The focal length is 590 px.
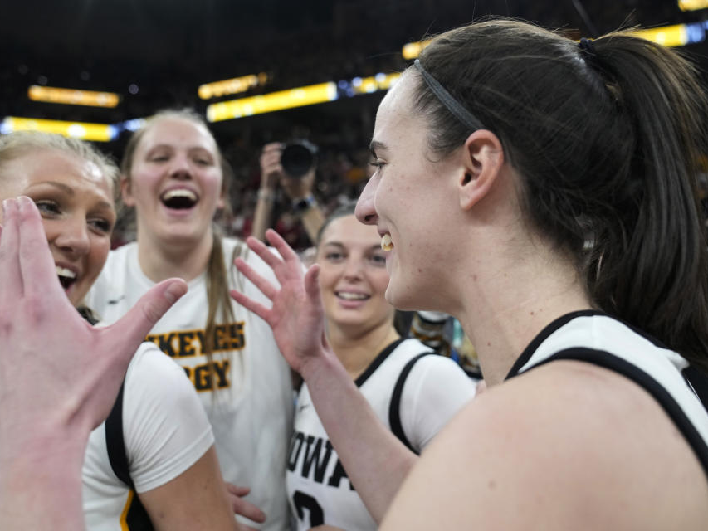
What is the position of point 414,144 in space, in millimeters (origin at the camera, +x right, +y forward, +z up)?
(102, 997, 203)

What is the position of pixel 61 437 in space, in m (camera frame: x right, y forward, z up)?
(-0.35, 0.70, -0.20)

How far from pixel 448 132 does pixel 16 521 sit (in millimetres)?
787

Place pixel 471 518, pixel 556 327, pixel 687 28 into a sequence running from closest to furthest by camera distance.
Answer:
1. pixel 471 518
2. pixel 556 327
3. pixel 687 28

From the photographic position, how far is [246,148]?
565 inches

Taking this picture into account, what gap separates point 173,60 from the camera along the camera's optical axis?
1559cm

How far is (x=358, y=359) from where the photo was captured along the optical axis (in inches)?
73.6

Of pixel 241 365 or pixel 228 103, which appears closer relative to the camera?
pixel 241 365

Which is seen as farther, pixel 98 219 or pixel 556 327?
pixel 98 219

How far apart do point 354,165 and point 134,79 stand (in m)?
7.38

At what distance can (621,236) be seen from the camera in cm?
100

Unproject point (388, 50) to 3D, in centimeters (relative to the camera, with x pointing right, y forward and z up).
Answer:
(70, 1229, 446)

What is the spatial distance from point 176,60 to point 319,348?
15953 millimetres

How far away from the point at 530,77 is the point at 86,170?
1.03m

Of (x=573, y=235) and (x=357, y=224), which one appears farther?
(x=357, y=224)

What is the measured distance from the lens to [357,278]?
1.94 metres

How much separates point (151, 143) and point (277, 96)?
39.9 feet

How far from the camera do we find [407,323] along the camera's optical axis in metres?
2.74

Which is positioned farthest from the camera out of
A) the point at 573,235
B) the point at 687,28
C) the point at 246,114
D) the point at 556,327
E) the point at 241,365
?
the point at 246,114

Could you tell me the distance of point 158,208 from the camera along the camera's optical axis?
2.05m

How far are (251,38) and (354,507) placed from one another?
15.4 m

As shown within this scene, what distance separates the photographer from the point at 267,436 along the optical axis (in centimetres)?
176

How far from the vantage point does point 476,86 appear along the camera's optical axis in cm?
95
